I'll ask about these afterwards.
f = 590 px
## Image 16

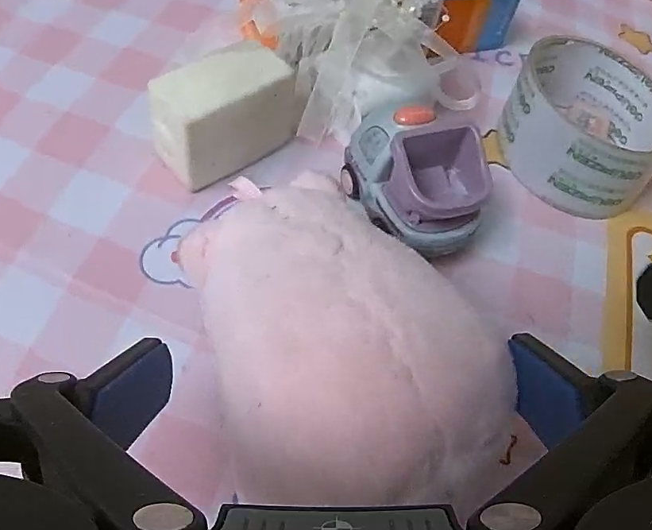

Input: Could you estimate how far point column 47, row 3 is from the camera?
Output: 0.296 m.
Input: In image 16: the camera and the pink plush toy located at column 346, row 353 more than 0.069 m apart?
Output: Yes.
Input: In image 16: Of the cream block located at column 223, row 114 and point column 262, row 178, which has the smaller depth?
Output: The cream block located at column 223, row 114.
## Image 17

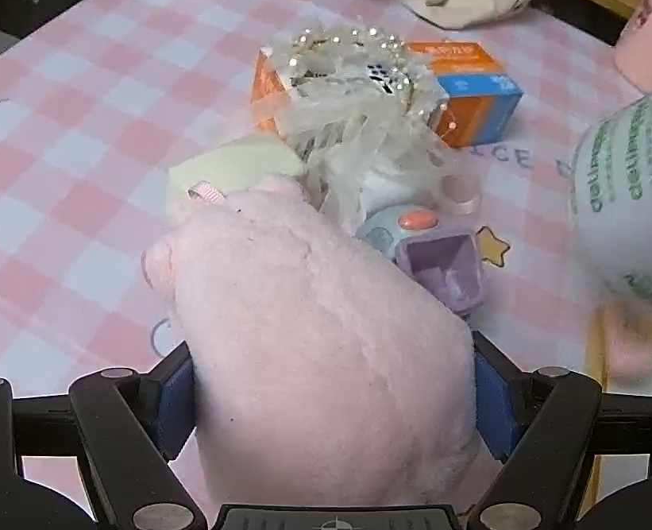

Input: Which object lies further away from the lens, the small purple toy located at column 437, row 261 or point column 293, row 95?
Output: Point column 293, row 95.
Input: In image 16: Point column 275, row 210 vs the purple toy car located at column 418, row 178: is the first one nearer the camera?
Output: Yes.
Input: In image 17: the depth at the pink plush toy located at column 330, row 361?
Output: 0.122 m.
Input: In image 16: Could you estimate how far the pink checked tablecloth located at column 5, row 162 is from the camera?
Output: 0.231 m.
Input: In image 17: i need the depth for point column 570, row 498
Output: 0.067 m.
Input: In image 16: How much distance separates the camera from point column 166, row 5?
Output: 0.306 m.
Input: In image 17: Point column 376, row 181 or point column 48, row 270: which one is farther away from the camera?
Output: Point column 376, row 181.
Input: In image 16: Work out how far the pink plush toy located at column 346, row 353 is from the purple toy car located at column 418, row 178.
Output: 0.110 m.
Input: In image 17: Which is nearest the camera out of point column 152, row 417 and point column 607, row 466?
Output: Point column 152, row 417.
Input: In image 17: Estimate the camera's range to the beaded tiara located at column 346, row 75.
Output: 0.281 m.
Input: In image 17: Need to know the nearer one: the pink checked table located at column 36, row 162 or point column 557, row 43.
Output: The pink checked table located at column 36, row 162.
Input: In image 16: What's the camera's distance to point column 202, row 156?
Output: 0.224 m.
